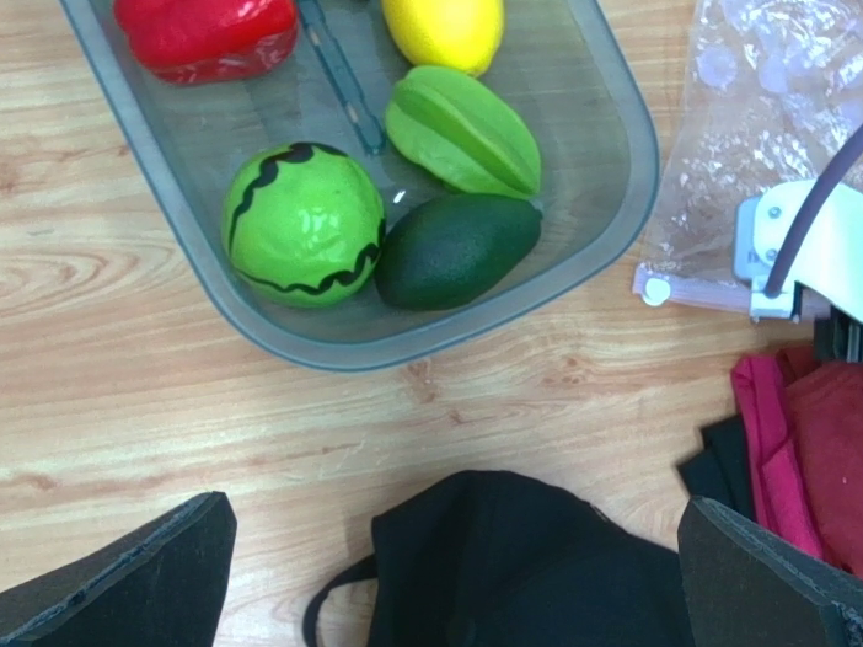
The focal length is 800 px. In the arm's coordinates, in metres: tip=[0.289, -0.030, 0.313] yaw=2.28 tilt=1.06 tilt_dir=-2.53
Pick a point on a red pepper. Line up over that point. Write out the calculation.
Red pepper: pixel (205, 16)
Spot straight below the gripper: (372, 542)
Offset right in the image ≈ -0.094 m
Offset up in the image ≈ 0.259 m
Image right, in the arm's axes = (cos(yaw), sin(yaw)) = (cos(2.28), sin(2.28)) = (-0.651, 0.759)
Image up, in the arm's axes = (-sin(yaw), cos(yaw)) = (-0.759, -0.651)
Move = offset right × image right + offset up × image up = -0.094 × (-0.651, 0.759) + 0.259 × (-0.759, -0.651) = (-0.135, -0.240) m
New position = tip + move = (0.289, -0.030) + (-0.135, -0.240) = (0.154, -0.270) m
Length of the move = √((-0.135)² + (-0.240)²) = 0.275 m
Lined up already (within 0.02 m)? 0.275 ≥ 0.02, so no
